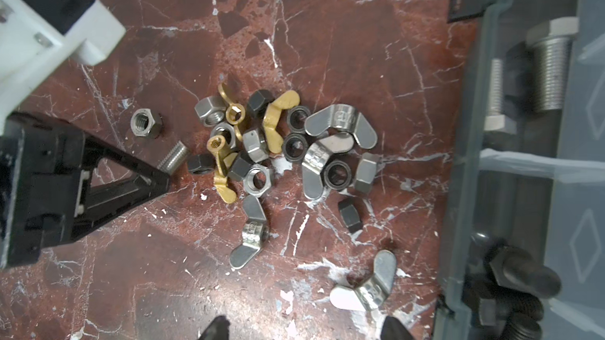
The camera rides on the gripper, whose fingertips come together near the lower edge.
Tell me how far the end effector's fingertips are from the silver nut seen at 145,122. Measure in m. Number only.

0.237

